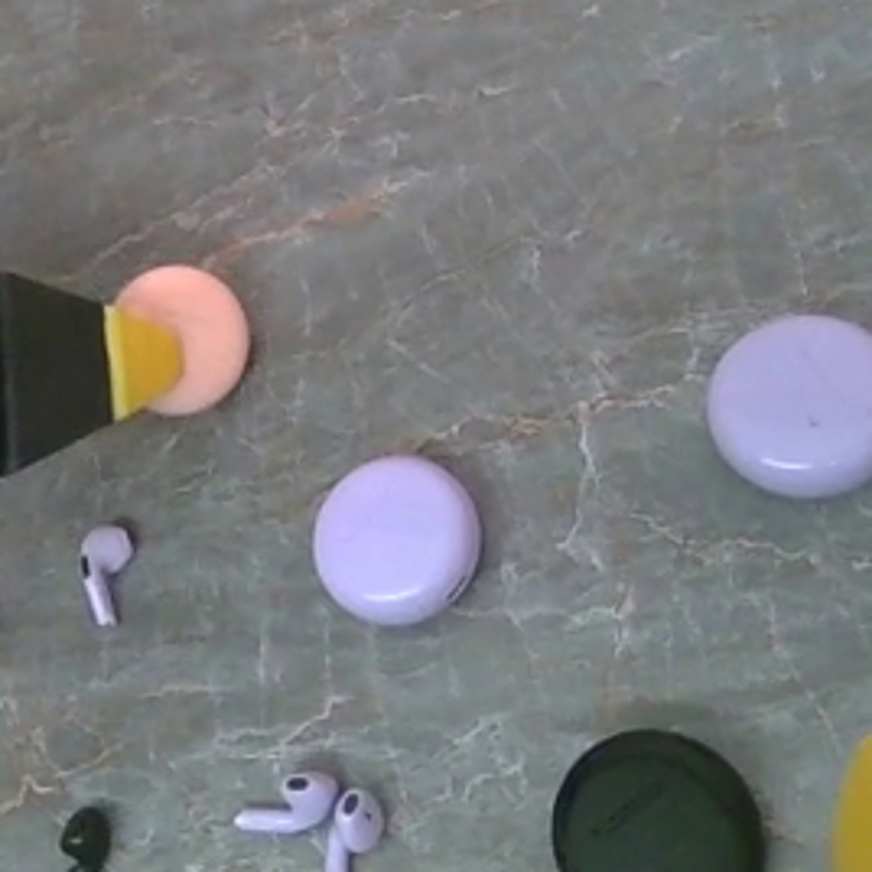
**For my lab report, what is the width of the round lilac case near (395,531) (centimeters)? No need to be exact. Return JSON.**
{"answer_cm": 5}

**Depth estimate for the black earbud near (86,841), please. I need it in centimeters. No need to be exact. Return JSON.**
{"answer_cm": 37}

**how far away is the round lilac case near (395,531) from the camera in this shot
I need it in centimeters. No need to be exact. Return JSON.**
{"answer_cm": 36}

